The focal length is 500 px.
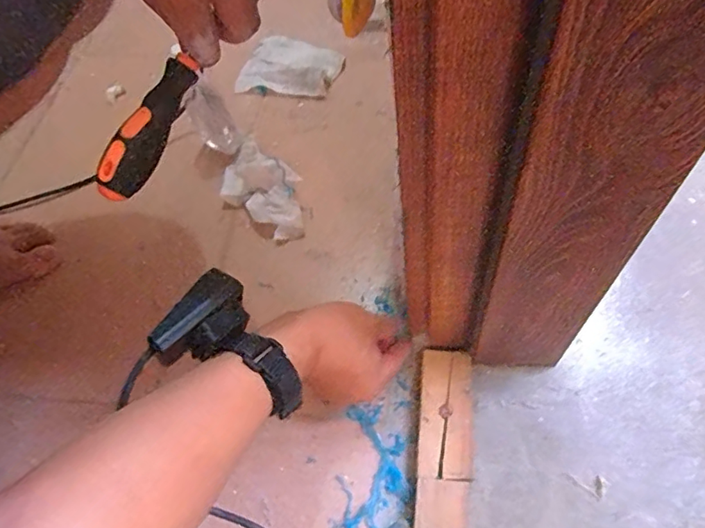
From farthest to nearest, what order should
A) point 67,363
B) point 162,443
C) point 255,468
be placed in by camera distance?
point 67,363 → point 255,468 → point 162,443

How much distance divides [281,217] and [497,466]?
0.328m

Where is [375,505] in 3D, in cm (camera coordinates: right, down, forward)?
(2.0, 20.1, 41.7)

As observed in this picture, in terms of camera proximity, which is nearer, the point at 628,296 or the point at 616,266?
the point at 616,266

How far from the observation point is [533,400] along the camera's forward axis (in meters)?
0.442

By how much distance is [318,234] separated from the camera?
0.581 metres

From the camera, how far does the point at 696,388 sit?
17.11 inches

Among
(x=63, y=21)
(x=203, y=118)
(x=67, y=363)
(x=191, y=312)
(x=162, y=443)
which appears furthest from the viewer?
(x=203, y=118)

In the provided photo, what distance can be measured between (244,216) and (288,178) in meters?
0.074

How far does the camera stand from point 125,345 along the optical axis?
1.750 ft

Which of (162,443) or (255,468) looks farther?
(255,468)

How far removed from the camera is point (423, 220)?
0.985 feet

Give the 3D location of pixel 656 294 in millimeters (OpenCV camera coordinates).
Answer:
(304, 30, 479)

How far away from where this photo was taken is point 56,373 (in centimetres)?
51.2

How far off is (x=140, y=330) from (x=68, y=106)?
350mm

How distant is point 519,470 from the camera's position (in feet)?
1.378

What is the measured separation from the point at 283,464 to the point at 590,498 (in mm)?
259

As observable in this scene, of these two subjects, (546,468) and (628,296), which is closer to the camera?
(546,468)

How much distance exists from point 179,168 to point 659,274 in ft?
1.822

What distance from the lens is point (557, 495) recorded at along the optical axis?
404mm

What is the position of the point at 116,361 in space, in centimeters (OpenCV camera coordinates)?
(-23.3, 9.7, 52.1)

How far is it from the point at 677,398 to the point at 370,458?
0.927ft

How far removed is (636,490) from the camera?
1.313 ft
